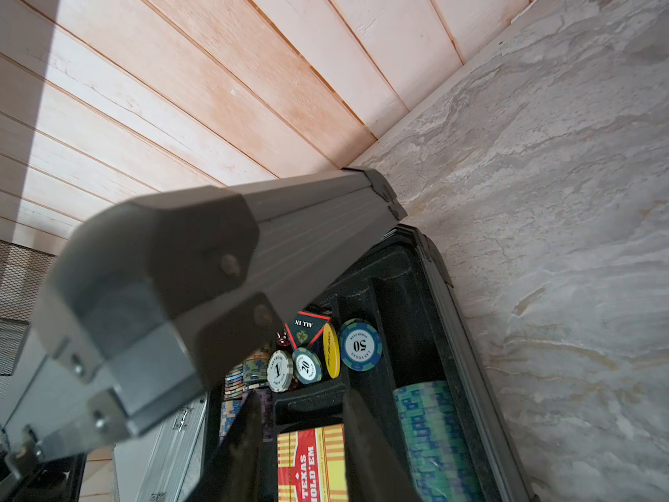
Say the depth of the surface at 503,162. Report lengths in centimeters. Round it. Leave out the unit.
25
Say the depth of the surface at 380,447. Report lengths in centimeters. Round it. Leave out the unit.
7
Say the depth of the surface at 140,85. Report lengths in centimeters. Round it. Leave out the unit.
30
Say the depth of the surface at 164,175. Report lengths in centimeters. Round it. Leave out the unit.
40
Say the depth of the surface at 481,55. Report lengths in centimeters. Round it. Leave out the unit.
31
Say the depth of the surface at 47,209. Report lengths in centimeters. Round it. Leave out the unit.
41
